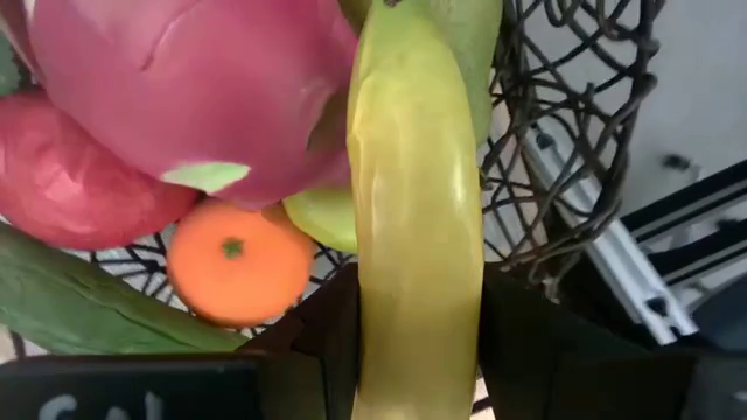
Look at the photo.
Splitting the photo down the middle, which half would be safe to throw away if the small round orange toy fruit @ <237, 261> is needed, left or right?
Right
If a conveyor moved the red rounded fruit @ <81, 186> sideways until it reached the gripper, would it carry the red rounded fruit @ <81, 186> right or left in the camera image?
Right
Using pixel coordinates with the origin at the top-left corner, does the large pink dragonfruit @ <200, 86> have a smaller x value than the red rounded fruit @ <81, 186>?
No
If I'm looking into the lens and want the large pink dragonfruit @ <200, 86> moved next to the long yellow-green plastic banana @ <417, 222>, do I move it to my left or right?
Left
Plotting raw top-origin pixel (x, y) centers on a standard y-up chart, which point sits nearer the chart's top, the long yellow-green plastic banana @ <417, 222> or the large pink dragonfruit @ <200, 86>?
The long yellow-green plastic banana
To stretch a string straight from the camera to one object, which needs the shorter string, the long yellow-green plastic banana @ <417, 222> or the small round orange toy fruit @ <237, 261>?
The long yellow-green plastic banana
